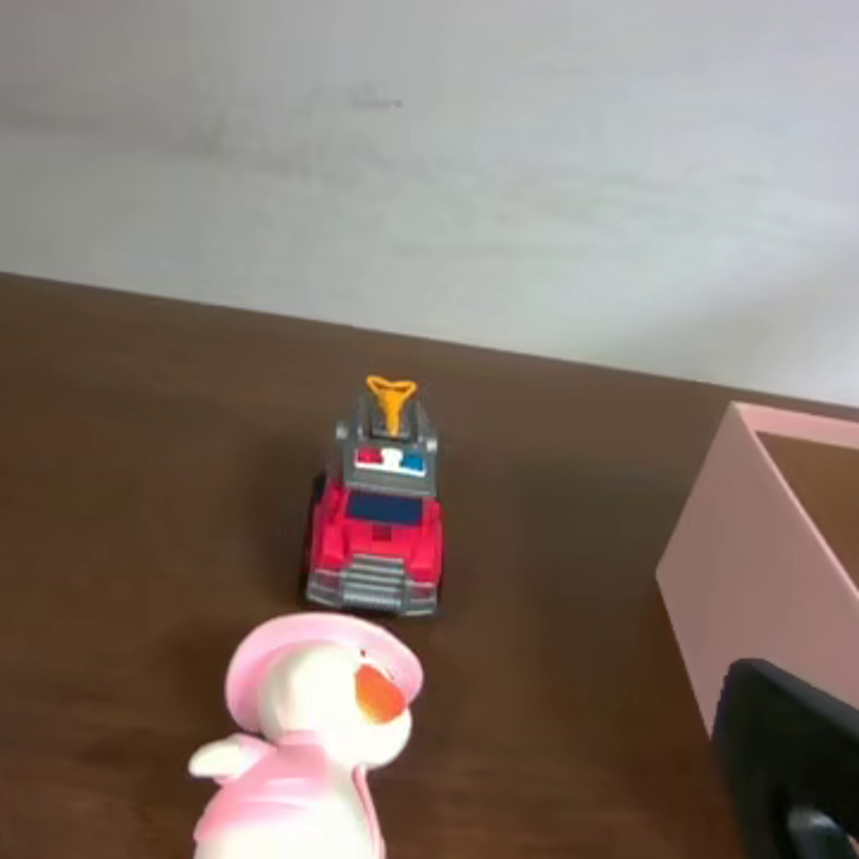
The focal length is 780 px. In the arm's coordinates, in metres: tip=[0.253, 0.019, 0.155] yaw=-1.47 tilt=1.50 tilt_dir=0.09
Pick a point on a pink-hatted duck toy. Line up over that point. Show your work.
Pink-hatted duck toy: pixel (323, 676)
Spot straight below the gripper: below the image
Error right in the image ≈ 0.006 m
Error up in the image ≈ 0.102 m
Image right, in the arm's axes = (cos(yaw), sin(yaw)) = (cos(-1.47), sin(-1.47)) = (0.101, -0.995)
Image up, in the arm's axes = (-sin(yaw), cos(yaw)) = (0.995, 0.101)
Move = error right × image right + error up × image up = 0.006 × (0.101, -0.995) + 0.102 × (0.995, 0.101) = (0.102, 0.004) m
Goal = tip + move = (0.253, 0.019) + (0.102, 0.004) = (0.355, 0.023) m
Distance to move = √(0.102² + 0.004²) = 0.102 m
Lined up already (within 0.02 m)? 0.102 ≥ 0.02, so no
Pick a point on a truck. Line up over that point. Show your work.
Truck: pixel (371, 571)
Spot straight below the gripper: below the image
Error right in the image ≈ 0.026 m
Error up in the image ≈ 0.181 m
Image right, in the arm's axes = (cos(yaw), sin(yaw)) = (cos(-1.47), sin(-1.47)) = (0.101, -0.995)
Image up, in the arm's axes = (-sin(yaw), cos(yaw)) = (0.995, 0.101)
Move = error right × image right + error up × image up = 0.026 × (0.101, -0.995) + 0.181 × (0.995, 0.101) = (0.183, -0.008) m
Goal = tip + move = (0.253, 0.019) + (0.183, -0.008) = (0.436, 0.011) m
Distance to move = √(0.183² + (-0.008)²) = 0.183 m
Lined up already (within 0.02 m)? 0.183 ≥ 0.02, so no
